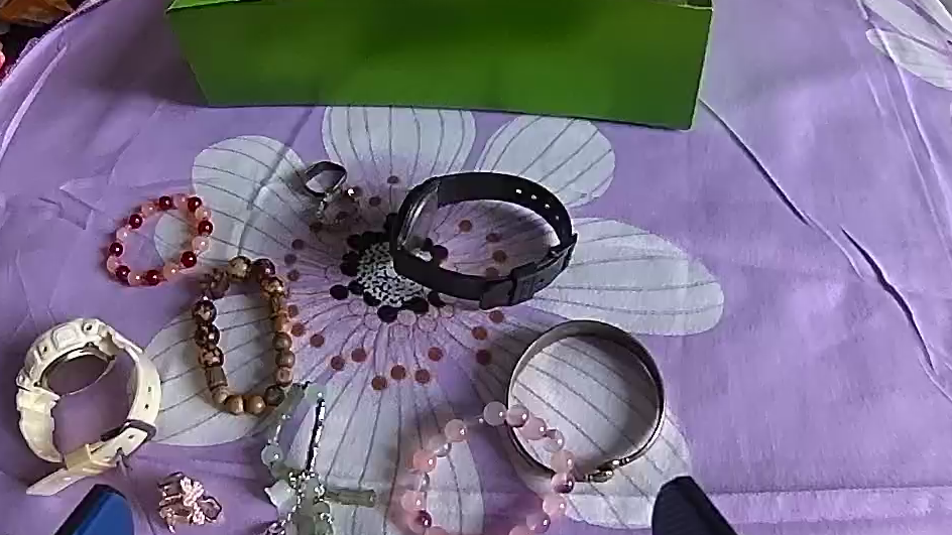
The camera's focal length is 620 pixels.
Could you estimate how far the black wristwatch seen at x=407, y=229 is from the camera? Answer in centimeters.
25.0 cm
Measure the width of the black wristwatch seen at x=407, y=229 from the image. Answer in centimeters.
7.1 cm
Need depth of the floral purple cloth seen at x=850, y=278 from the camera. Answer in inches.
8.7 in
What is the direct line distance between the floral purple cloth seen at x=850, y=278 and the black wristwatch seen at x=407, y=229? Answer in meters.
0.200 m
